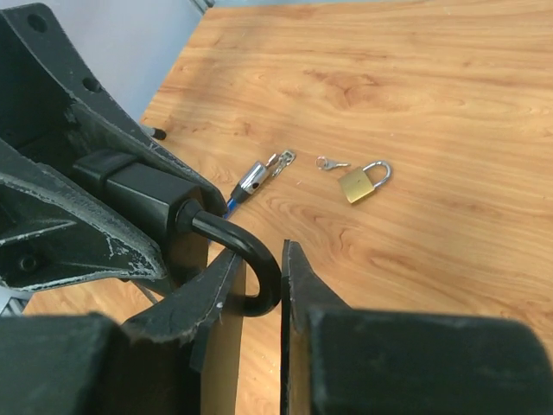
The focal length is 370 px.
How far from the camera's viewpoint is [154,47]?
0.767 metres

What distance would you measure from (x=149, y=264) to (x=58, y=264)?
2.20 inches

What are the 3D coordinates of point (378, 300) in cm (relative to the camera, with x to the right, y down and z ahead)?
(10.1, 9.2, 37.0)

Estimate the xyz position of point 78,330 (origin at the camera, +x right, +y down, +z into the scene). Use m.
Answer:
(-0.018, 0.011, 0.034)

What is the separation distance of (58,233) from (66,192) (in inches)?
0.94

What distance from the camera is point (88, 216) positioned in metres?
0.122

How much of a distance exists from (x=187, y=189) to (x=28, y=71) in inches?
3.76

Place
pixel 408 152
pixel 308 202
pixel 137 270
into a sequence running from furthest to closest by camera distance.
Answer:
pixel 308 202, pixel 408 152, pixel 137 270

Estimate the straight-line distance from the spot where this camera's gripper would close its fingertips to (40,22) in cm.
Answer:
13.3

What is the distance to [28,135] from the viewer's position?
0.518 ft

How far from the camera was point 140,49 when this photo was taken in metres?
0.746

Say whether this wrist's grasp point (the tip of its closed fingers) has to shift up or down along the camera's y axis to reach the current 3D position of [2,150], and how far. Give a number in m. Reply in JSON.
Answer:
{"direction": "up", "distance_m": 0.037}

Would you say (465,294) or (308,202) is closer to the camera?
(465,294)

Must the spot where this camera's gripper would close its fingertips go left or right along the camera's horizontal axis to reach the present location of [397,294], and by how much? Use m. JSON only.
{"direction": "right", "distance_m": 0.126}

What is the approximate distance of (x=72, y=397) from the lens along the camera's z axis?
0.030 meters

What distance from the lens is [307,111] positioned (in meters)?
0.515

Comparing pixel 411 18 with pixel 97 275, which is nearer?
pixel 97 275

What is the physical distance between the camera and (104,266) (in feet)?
0.455

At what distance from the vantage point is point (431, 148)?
0.403 m

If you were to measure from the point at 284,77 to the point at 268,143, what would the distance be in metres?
0.117

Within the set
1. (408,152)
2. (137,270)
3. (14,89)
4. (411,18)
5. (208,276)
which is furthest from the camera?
(411,18)

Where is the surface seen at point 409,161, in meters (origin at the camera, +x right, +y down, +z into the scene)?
(0.148, -0.051, 0.411)

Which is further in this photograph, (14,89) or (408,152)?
(408,152)

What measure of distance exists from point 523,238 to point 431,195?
8.9 centimetres

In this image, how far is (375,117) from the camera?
0.456m

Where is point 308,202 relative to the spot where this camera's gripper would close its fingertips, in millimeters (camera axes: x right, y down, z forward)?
(48, -23, 306)

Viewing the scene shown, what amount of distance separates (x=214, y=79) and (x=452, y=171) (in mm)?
445
